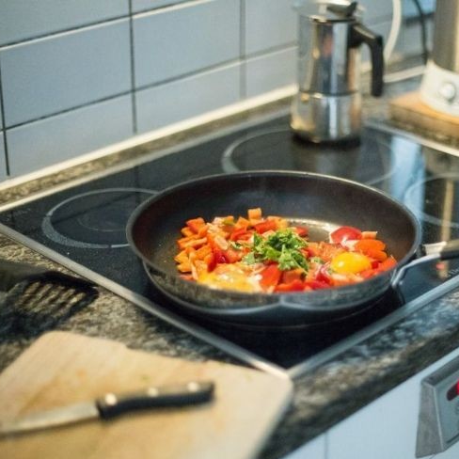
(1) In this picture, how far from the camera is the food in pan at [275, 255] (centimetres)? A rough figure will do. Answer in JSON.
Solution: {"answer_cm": 148}
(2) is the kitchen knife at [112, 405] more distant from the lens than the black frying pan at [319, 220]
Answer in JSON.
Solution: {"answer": false}
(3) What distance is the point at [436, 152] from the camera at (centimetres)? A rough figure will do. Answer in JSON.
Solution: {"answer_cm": 183}
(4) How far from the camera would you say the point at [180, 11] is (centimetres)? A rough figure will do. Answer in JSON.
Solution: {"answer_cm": 180}
